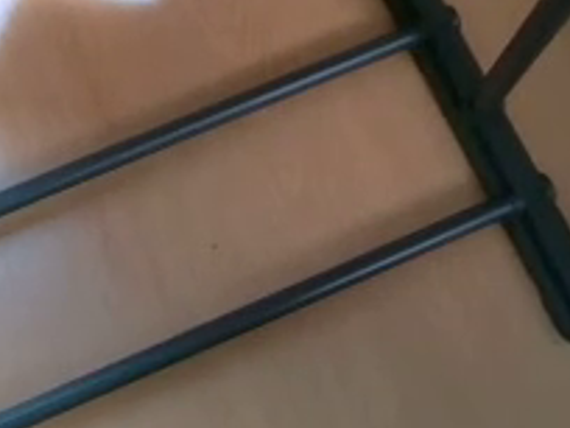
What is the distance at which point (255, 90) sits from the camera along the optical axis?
776 millimetres

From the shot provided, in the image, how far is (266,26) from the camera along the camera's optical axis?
807mm

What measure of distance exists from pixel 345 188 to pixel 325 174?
2.0cm

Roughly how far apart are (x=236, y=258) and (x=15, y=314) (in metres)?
0.185

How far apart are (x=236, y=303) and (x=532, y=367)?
24.0 cm

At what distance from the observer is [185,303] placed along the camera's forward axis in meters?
0.736

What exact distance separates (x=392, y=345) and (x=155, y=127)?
0.881 feet

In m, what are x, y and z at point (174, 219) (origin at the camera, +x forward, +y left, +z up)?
(0.754, 0.093, -0.004)

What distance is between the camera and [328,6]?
81.6 cm

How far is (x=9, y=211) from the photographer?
0.737 metres

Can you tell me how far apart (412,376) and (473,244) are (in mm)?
121

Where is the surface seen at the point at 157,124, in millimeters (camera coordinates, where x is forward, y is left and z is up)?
(777, 111, 77)

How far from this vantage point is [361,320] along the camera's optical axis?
743 mm

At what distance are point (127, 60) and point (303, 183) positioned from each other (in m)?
0.190

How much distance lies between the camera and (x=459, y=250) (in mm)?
764

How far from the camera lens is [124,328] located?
727 mm

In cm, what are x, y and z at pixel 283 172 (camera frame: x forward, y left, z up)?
(77.1, 0.3, 3.6)

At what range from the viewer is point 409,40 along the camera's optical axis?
0.790m
